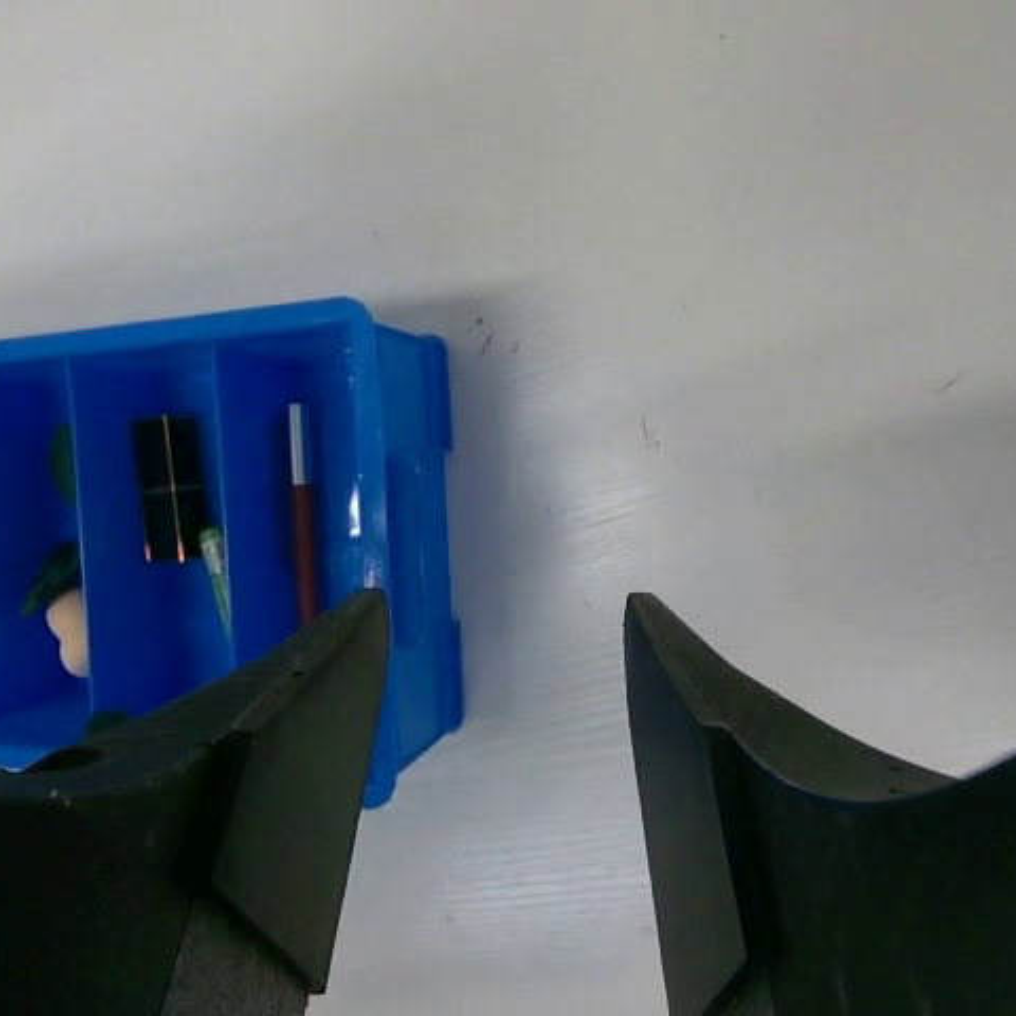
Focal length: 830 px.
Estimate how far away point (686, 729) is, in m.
0.089
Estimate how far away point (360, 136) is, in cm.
39.5
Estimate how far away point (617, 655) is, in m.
0.374
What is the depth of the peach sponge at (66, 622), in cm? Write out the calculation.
Real size ≈ 4.2 cm
Edge pixels: (65, 594), (70, 674)
Apparent size = √((70 - 65)² + (674 - 594)²) = 80 px
Depth = focal length × real size / apparent size = 830 × 4.2 / 80 = 43.6 cm
